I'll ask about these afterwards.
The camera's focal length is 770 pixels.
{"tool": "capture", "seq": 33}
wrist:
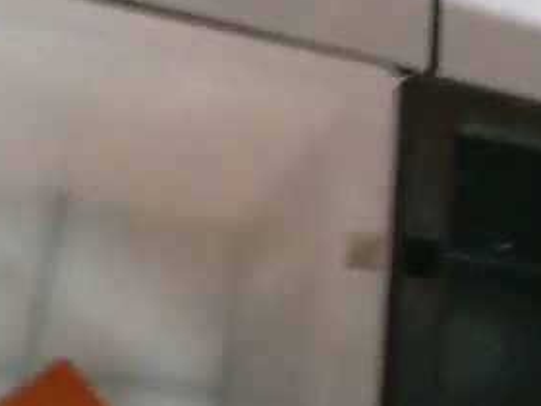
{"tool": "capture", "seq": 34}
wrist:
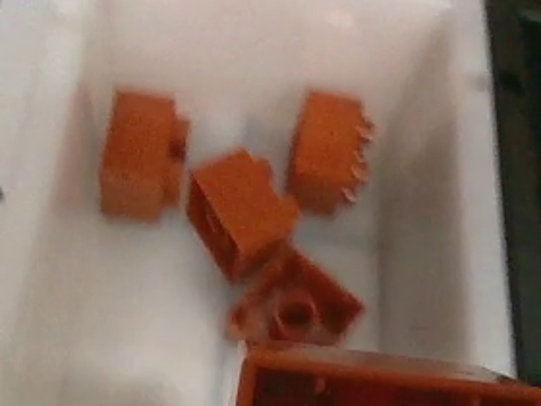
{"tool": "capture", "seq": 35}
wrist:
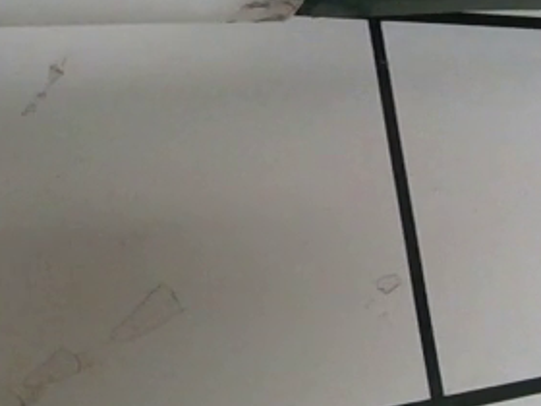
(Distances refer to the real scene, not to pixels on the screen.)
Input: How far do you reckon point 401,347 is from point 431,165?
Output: around 47 millimetres
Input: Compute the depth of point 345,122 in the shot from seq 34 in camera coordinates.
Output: around 252 millimetres
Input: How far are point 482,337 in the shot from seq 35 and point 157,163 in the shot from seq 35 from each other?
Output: around 89 millimetres
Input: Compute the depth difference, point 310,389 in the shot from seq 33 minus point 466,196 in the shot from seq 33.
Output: around -39 millimetres
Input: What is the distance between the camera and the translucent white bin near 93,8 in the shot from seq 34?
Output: around 211 millimetres
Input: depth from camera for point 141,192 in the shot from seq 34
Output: around 238 millimetres
